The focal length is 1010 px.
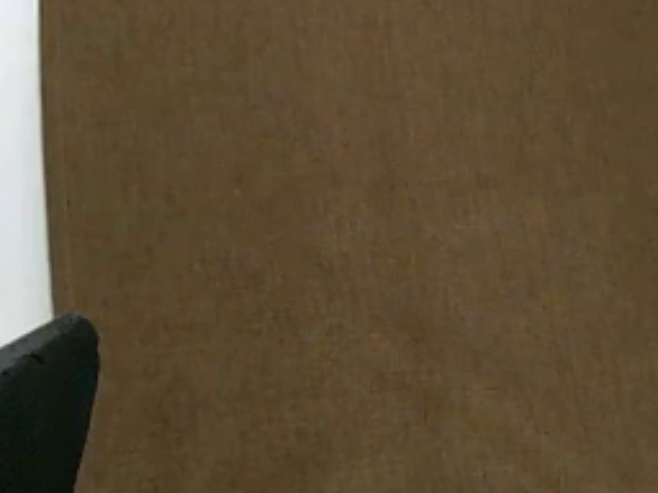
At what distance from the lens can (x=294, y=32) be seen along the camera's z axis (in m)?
0.453

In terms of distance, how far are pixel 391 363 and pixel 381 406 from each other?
19mm

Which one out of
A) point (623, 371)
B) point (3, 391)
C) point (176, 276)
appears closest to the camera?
point (3, 391)

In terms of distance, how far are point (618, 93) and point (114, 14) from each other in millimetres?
245

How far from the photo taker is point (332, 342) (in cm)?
42.0

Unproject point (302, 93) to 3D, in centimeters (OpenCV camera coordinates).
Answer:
(-1.2, -6.8, 44.7)

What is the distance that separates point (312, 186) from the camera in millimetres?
436

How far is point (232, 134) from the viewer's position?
43.3 cm

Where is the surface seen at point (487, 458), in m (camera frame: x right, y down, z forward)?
(0.067, 0.089, 0.425)

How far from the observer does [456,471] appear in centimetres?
42.0

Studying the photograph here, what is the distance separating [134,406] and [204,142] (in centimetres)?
11.3

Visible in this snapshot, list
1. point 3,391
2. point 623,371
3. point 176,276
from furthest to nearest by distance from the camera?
point 623,371 → point 176,276 → point 3,391

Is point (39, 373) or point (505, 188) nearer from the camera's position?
point (39, 373)

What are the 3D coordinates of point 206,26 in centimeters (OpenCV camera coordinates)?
(-5.3, -9.7, 44.2)

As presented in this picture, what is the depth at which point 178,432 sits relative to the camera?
1.295ft

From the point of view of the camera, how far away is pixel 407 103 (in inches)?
18.10

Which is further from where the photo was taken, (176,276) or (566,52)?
(566,52)

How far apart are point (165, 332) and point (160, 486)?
0.192 feet

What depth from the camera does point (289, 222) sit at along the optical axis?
42.9 cm

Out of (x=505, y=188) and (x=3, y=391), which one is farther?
(x=505, y=188)

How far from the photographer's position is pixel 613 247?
469mm

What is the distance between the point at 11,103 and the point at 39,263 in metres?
0.067

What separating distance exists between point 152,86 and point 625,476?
0.873 ft
